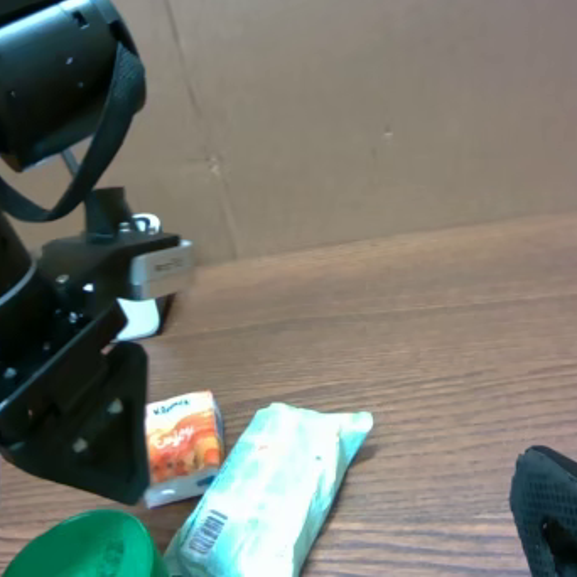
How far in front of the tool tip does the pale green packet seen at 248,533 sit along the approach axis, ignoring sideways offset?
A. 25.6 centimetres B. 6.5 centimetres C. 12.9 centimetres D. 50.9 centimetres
C. 12.9 centimetres
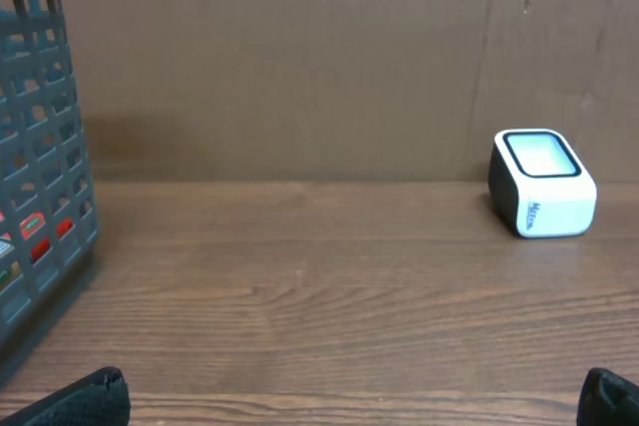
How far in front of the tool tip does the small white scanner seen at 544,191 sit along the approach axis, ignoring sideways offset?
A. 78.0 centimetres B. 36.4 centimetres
B. 36.4 centimetres
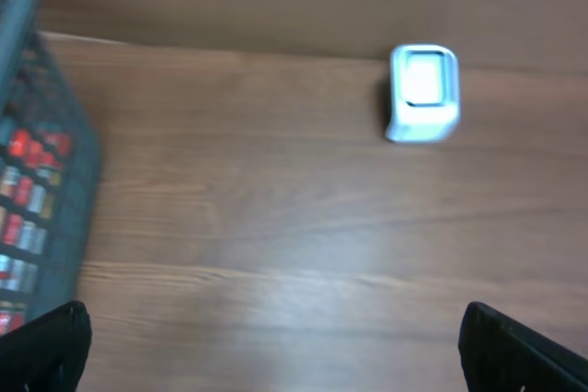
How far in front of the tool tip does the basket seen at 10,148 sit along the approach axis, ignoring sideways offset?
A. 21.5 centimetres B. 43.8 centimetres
A. 21.5 centimetres
